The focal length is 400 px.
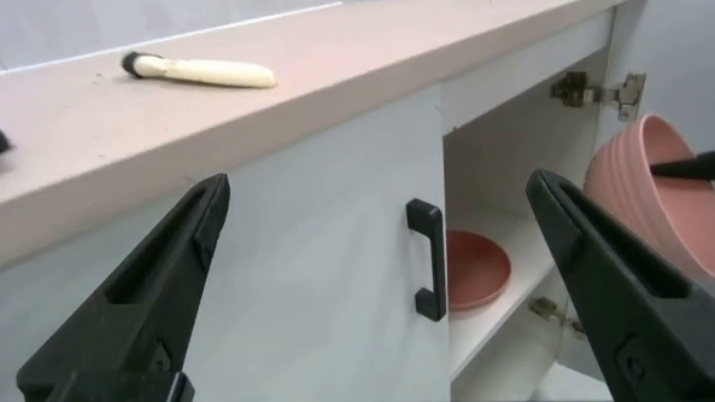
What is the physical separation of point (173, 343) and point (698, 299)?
4.33 inches

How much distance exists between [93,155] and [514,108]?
0.623 metres

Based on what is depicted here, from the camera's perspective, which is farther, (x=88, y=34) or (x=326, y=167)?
(x=88, y=34)

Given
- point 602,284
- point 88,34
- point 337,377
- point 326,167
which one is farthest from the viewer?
point 88,34

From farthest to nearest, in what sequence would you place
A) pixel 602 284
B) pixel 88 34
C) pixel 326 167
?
1. pixel 88 34
2. pixel 326 167
3. pixel 602 284

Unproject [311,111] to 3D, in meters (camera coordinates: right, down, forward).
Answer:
(-0.019, -0.037, 0.165)

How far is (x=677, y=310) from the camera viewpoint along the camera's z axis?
0.076 metres

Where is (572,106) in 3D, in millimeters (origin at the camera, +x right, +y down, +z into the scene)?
(310, -135, 571)

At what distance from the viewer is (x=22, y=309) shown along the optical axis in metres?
0.111

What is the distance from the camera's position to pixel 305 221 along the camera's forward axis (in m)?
0.187

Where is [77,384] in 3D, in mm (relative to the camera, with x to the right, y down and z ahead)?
(-45, 29, 62)

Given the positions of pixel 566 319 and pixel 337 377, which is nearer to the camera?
pixel 337 377

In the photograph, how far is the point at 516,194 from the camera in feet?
2.278

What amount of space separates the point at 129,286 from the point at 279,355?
131 millimetres

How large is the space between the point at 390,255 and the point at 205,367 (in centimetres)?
12.5

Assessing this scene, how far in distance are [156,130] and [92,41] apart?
0.570 metres

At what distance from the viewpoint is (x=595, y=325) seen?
3.78 inches

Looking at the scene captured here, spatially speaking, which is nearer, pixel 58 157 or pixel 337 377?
pixel 58 157

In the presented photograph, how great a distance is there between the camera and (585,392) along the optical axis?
83.3cm

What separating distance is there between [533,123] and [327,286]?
529 mm

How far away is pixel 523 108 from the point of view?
622 mm

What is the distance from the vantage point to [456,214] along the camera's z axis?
0.769m

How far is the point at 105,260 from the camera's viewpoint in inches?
4.90
